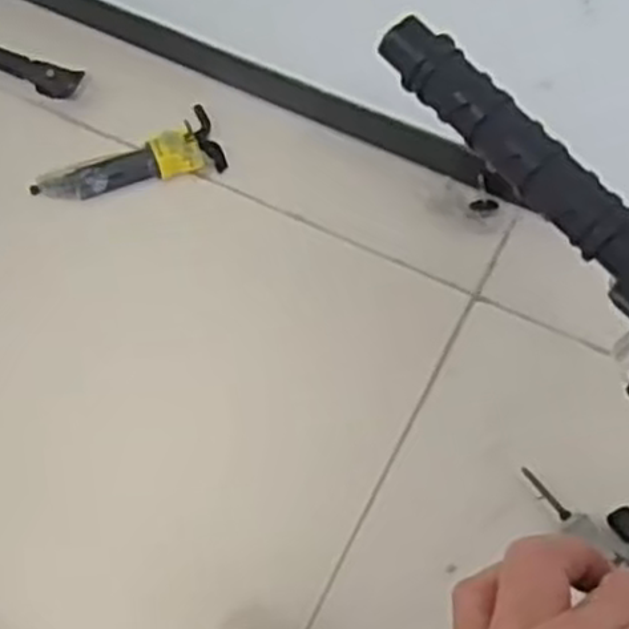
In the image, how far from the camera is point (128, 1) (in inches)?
43.85

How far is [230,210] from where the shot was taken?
1.05 metres

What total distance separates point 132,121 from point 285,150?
0.17 meters

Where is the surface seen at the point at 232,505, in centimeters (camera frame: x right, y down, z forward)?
(-7.7, 18.0, 90.1)

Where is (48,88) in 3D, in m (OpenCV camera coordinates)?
(-0.301, -0.256, 1.086)

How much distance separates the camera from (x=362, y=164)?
104.6cm

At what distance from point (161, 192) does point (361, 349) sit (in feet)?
0.91

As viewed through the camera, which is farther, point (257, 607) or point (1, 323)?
point (1, 323)

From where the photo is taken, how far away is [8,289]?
3.211ft

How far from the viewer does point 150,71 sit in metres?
1.10

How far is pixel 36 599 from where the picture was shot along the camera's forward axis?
80.6cm

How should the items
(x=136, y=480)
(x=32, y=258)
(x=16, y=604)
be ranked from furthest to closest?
(x=32, y=258)
(x=136, y=480)
(x=16, y=604)

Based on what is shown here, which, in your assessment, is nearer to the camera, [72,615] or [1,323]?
[72,615]

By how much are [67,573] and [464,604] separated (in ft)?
1.75

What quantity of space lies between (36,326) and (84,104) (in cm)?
28.0

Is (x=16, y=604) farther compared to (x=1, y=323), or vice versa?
(x=1, y=323)

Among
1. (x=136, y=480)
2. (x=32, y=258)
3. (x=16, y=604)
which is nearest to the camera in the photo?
(x=16, y=604)

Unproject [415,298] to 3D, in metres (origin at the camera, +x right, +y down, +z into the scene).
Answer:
(0.104, -0.016, 1.020)

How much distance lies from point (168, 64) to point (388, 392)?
45.4cm

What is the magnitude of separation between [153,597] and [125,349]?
249 mm

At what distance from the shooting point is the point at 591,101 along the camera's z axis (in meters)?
0.89

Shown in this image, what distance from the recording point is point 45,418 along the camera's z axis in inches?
34.71

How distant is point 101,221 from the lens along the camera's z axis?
40.62 inches
